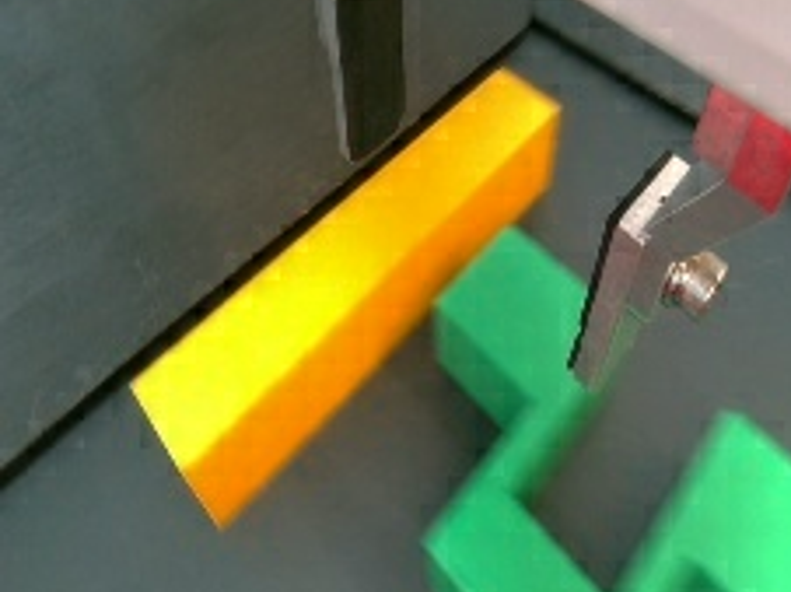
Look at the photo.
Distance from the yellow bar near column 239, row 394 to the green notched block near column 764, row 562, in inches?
6.8 in.
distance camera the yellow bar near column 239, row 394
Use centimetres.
18.9 cm.
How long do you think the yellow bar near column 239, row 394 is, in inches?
7.7 in.
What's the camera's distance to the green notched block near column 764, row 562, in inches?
6.5 in.
